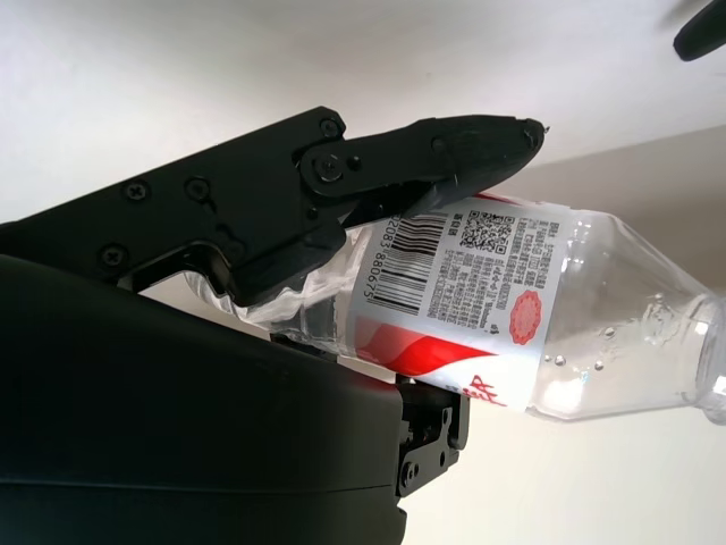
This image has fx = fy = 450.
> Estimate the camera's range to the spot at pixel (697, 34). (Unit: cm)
The spot at pixel (697, 34) sits about 24.5 cm away.
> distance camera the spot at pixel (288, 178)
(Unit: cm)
Its depth is about 7.9 cm.
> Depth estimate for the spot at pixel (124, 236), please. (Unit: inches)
Its depth is about 2.7 in.
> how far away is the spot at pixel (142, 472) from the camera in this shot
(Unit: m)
Roughly 0.052 m from the viewpoint.
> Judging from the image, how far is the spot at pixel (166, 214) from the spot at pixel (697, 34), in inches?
Around 11.9 in, point to point.
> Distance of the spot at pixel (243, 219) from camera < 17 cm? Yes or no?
yes
